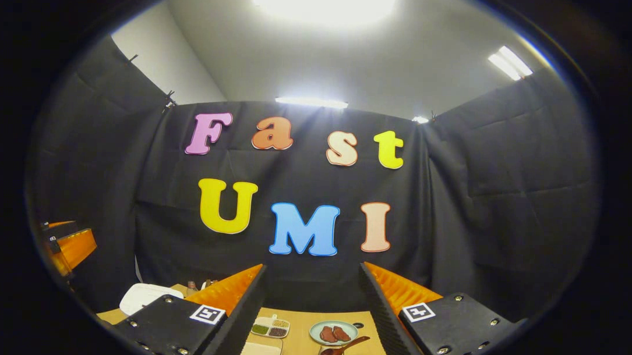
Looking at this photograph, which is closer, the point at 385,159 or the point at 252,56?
the point at 385,159

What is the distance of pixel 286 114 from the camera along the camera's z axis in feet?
3.38

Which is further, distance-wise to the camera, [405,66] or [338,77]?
[338,77]

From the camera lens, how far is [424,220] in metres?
0.89

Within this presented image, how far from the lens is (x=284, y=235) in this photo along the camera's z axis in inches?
32.92

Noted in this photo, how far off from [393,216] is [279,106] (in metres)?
0.97

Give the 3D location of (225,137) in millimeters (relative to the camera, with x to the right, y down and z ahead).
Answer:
(-498, -261, 925)

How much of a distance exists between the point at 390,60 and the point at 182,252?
255.0cm

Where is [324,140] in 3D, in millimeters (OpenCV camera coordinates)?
(46, -234, 1022)

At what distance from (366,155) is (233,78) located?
2.14m

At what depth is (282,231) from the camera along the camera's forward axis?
0.84 meters

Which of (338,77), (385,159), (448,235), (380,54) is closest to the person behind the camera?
(448,235)

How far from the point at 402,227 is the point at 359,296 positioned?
1.605ft

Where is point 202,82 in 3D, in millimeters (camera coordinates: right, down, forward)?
(-1411, -1404, 1741)

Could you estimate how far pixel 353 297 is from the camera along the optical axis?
0.78 meters

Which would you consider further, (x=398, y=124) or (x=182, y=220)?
(x=398, y=124)

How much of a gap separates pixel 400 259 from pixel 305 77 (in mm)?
2283

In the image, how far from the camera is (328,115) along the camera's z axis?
1095 mm

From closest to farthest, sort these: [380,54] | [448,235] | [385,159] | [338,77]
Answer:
[448,235] → [385,159] → [380,54] → [338,77]

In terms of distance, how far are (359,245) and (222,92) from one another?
8.947 feet

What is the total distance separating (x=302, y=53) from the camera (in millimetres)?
1600

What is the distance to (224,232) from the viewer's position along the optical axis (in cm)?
78.8
